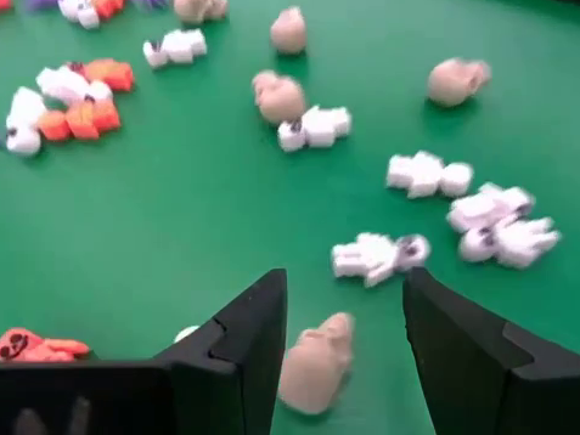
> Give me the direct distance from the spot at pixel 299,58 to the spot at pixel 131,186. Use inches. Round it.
About 5 in apart.
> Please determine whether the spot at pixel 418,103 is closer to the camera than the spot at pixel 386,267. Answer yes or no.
no
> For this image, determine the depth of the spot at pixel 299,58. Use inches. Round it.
I'd say 9 in.
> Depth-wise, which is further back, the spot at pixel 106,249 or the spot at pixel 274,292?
I'd go with the spot at pixel 106,249.
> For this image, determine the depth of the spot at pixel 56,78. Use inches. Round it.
The spot at pixel 56,78 sits about 8 in away.
